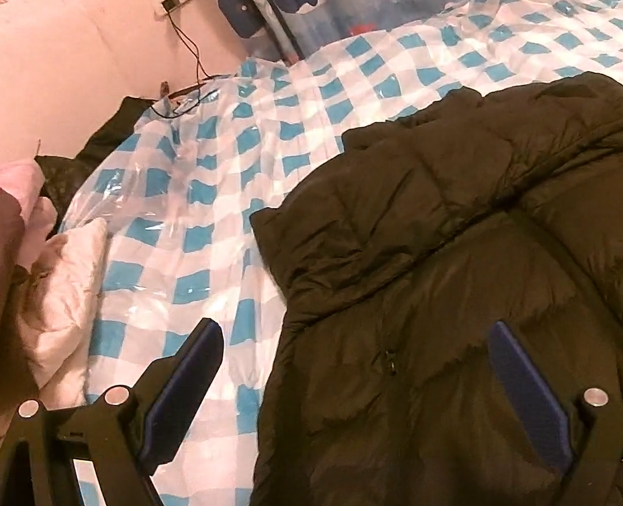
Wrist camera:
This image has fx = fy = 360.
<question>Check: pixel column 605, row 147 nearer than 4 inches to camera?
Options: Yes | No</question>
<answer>No</answer>
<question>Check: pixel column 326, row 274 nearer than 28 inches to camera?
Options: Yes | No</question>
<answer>Yes</answer>
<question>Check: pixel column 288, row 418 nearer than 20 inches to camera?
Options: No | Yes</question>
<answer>Yes</answer>
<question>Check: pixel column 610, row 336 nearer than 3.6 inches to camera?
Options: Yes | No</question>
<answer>No</answer>
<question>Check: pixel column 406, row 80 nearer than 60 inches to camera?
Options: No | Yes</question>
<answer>Yes</answer>
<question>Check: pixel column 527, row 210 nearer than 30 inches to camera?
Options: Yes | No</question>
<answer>Yes</answer>
